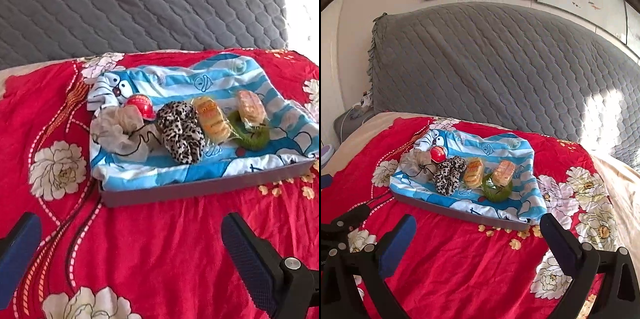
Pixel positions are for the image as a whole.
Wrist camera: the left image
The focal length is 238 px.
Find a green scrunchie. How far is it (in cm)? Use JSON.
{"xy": [248, 137], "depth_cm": 32.2}
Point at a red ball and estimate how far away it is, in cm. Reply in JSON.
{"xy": [140, 105], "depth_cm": 34.1}
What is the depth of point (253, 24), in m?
0.56
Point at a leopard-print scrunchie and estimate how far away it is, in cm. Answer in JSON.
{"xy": [181, 131], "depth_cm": 32.1}
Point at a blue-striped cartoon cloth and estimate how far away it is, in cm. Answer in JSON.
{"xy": [176, 86], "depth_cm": 42.2}
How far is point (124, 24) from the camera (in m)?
0.55
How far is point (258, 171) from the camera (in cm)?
27.0
